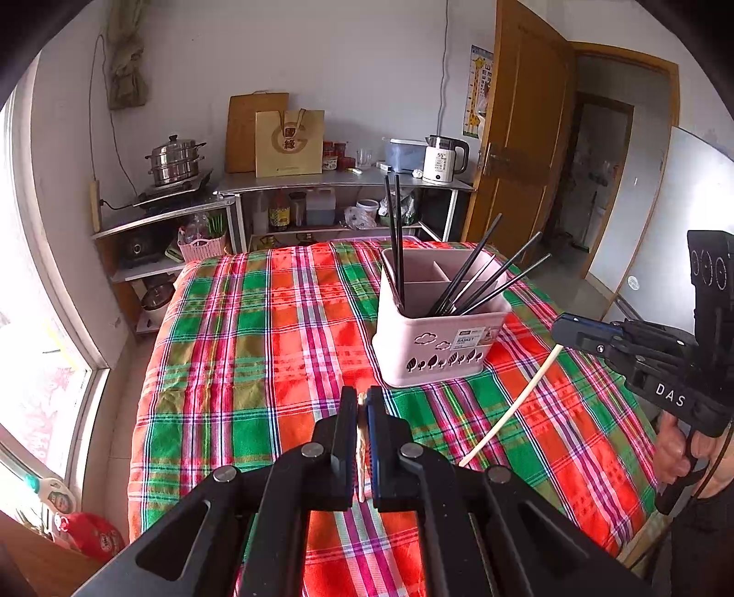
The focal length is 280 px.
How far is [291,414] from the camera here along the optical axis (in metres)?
0.30

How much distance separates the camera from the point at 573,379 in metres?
0.36

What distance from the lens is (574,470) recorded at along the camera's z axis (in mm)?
247

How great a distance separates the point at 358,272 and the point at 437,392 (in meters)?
0.29

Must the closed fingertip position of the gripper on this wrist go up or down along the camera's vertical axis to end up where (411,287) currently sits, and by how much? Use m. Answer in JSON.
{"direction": "up", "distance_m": 0.072}

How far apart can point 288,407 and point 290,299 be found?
20.9 centimetres

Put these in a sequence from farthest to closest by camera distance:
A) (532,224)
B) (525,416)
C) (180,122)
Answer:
(532,224)
(180,122)
(525,416)

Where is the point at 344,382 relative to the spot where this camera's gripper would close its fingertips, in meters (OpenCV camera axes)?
(-0.023, 0.040, 0.210)

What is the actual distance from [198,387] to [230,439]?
0.285ft

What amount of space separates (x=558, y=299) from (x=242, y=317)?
7.728 feet

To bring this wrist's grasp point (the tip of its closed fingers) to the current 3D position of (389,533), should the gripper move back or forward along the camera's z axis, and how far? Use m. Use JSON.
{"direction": "forward", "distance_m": 0.078}

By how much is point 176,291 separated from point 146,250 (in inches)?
36.78

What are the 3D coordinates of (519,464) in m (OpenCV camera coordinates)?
(0.182, 0.167, 0.264)

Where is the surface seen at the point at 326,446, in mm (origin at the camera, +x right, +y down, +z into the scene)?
(-12, 40, 84)

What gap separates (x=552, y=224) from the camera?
2.73 m

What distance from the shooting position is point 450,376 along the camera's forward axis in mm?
359

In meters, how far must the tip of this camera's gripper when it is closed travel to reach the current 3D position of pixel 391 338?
0.19

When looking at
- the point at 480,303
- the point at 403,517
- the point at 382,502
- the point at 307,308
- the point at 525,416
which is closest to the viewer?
the point at 382,502

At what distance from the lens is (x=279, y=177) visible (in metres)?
1.11

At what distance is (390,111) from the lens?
1264 millimetres

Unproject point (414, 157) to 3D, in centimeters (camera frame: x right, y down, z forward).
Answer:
(26.2, -85.5, 127.7)

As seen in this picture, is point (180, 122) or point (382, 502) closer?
point (382, 502)

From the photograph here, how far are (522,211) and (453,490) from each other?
1.86m

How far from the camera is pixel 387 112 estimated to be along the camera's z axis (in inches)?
49.95

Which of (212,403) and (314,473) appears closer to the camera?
(314,473)

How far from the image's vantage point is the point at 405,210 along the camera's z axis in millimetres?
1554

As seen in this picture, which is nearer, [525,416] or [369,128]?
[525,416]
